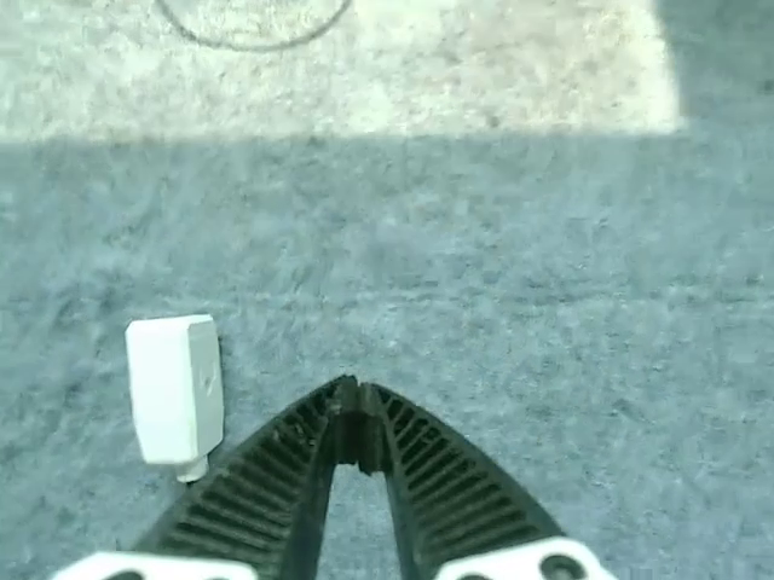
[request] Width of the socket please. Answer in mm.
[reply] Around 31 millimeters.
[request] From the image, estimate how long the socket really is. Answer in mm.
[reply] Around 58 millimeters.
[request] Estimate the distance between the camera and the socket. Answer in mm.
[reply] Around 179 millimeters.
